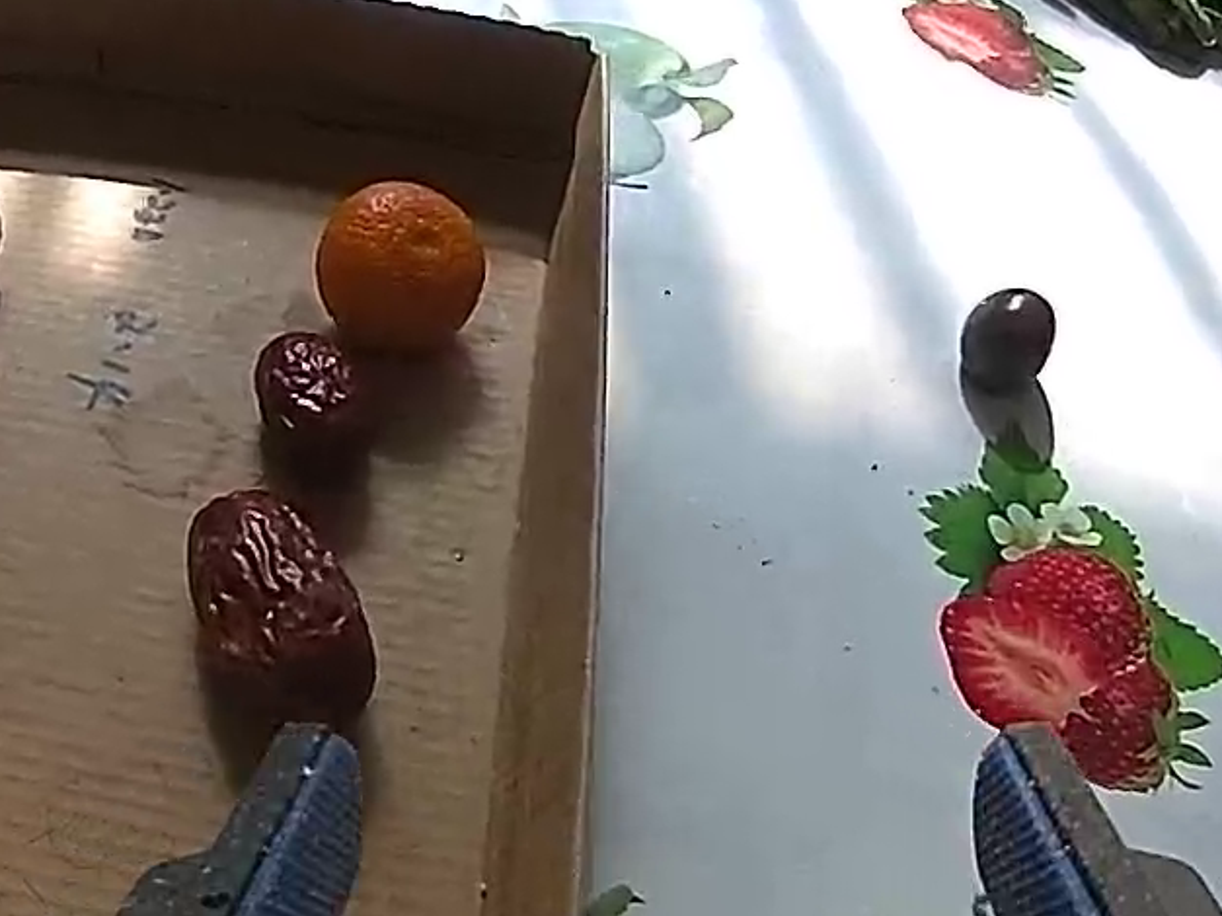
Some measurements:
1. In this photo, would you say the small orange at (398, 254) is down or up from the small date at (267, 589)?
Up
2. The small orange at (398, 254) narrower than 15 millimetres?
No
